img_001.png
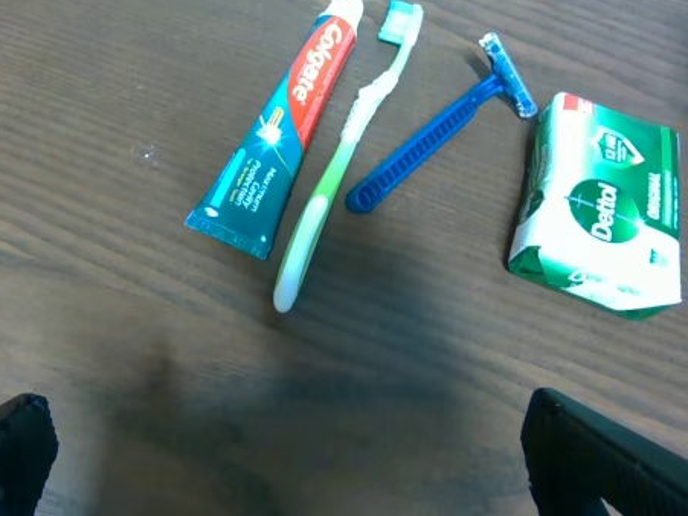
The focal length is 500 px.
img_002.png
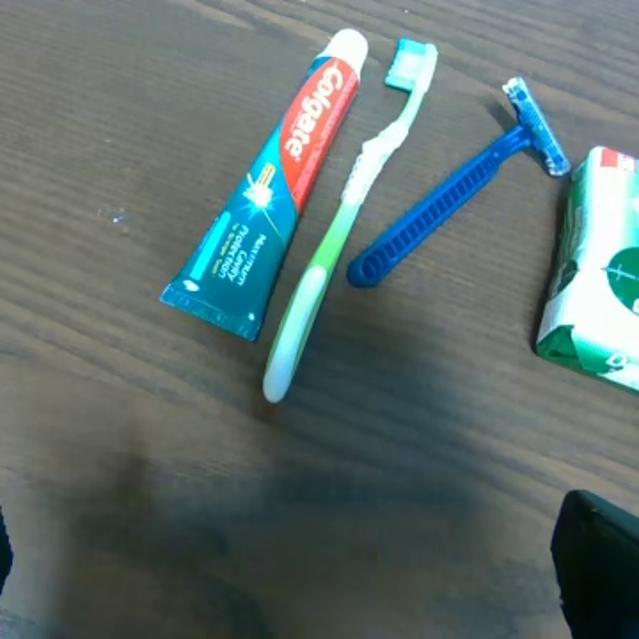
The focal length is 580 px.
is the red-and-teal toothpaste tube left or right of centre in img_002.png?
left
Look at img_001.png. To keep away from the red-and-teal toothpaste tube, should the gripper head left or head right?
right
